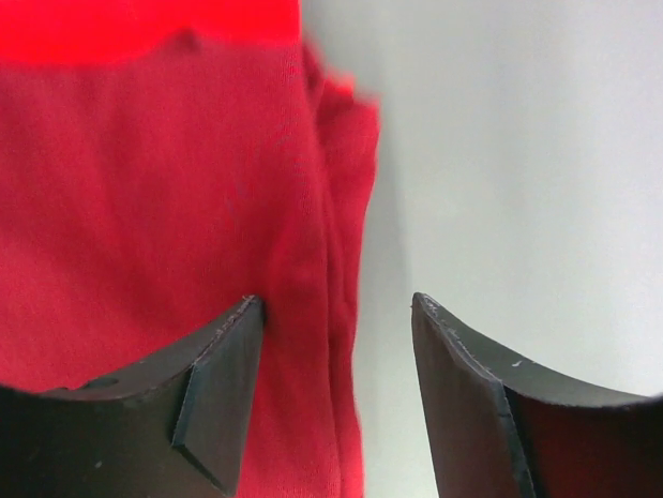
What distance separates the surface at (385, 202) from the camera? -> 0.191 m
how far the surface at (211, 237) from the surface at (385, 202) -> 0.081 m
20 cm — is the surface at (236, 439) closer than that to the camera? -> yes
